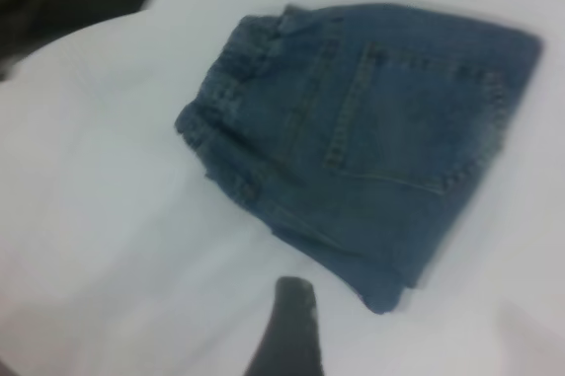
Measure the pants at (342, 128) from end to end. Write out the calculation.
True span ~ 24.9 cm
Opposite edges: (276, 234), (417, 9)
Span in pixels = sqrt((417 - 276)**2 + (234 - 9)**2) = 266 px
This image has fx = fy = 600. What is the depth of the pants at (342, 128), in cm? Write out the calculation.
Distance from the camera = focal length * true span / span in pixels = 600 * 24.9 / 266 = 56.2 cm
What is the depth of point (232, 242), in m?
0.603
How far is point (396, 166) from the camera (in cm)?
51.9
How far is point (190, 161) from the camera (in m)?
0.646
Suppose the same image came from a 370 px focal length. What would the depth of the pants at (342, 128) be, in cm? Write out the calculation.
Distance from the camera = focal length * true span / span in pixels = 370 * 24.9 / 266 = 34.6 cm
